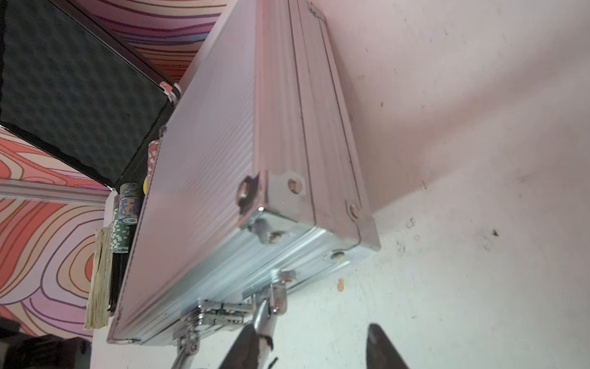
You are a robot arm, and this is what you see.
1. Work out how far pixel (16,247) is from the camera's viewpoint. Answer in cm. Answer in JSON.
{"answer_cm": 76.4}
2. Can you measure pixel (258,9) to pixel (11,205)? Answer in cm. Answer in JSON.
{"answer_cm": 94.0}
3. Camera-to-pixel (11,205) range? Answer in cm. Answer in JSON.
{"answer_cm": 78.7}
4. Could you estimate how far pixel (552,104) is from the camera? Answer in cm. Answer in JSON.
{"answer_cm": 12.5}
5. Is pixel (576,311) in excess of 7 cm from the lens? Answer in JSON.
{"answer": true}
6. What depth would a depth sensor at the camera report for pixel (31,30)? Answer in cm. Answer in JSON.
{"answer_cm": 37.8}
7. Measure pixel (576,311) to pixel (31,30), straight line. Answer in cm. Answer in JSON.
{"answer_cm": 57.0}
